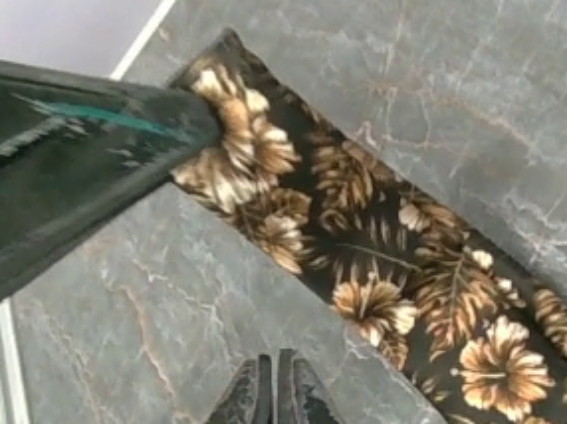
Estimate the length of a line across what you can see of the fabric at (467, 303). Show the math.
True span ≈ 3.9 cm
Opposite edges: (400, 372), (512, 259)
Span in the image = sqrt((512 - 400)^2 + (372 - 259)^2) = 159 px
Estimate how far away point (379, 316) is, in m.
0.209
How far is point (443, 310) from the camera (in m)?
0.208
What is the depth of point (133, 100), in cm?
20.4
